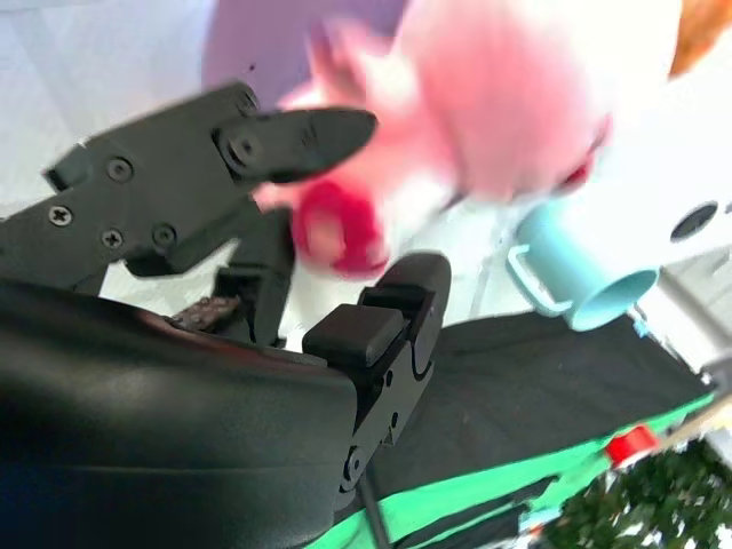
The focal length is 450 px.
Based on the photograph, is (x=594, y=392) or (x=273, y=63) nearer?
(x=273, y=63)

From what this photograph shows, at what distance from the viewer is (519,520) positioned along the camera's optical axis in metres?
1.108

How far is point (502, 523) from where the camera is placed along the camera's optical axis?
1.058m

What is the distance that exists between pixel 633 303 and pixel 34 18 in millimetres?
394

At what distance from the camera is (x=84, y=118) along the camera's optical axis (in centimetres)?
21.0

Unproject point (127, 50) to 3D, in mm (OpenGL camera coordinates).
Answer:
(-107, 101, -197)

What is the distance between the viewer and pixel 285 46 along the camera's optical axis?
21.5cm

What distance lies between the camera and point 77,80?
198 millimetres

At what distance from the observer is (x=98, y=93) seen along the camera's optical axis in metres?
0.205

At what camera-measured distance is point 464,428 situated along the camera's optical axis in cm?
72.3

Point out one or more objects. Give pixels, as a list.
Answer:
- doll [479,102]

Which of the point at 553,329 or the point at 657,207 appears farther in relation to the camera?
the point at 553,329

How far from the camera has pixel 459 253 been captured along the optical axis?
39.1 centimetres

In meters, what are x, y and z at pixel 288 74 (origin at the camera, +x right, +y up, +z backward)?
(-0.040, 0.102, -0.225)

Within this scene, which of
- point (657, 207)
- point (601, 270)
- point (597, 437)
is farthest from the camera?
point (597, 437)

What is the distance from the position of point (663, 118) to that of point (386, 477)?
1.864ft

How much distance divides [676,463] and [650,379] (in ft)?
8.009

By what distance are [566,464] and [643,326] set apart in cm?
28.1
